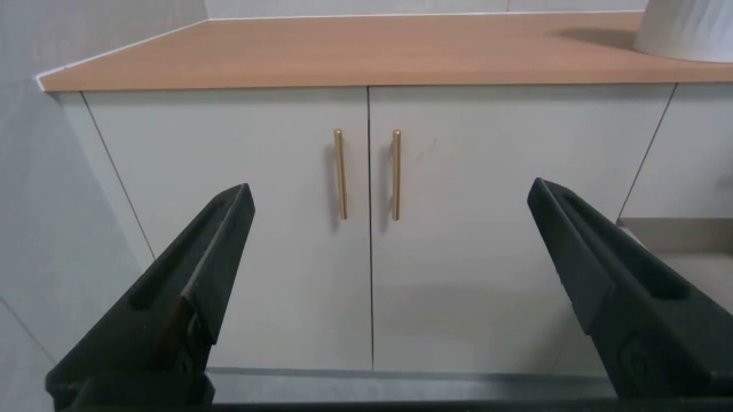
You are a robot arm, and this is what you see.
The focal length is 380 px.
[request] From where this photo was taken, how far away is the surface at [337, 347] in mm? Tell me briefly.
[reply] It's 819 mm away.
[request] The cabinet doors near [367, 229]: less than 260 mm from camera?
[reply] no
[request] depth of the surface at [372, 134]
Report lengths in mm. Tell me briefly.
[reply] About 529 mm.
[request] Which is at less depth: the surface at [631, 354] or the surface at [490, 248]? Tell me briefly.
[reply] Going with the surface at [631, 354].
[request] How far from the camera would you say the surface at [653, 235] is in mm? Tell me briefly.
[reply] Estimated at 616 mm.
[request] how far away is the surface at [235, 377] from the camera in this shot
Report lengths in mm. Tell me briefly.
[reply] 952 mm.
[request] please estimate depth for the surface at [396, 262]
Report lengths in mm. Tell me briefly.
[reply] About 668 mm from the camera.
